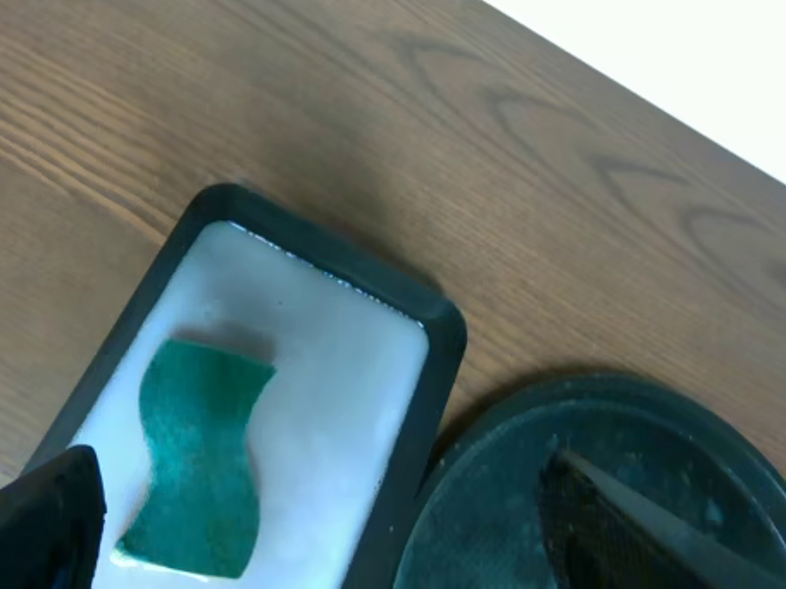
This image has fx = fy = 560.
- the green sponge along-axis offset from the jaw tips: 5.1 in.
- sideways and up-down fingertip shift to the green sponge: 2.4 in to the left; 6.4 in down.
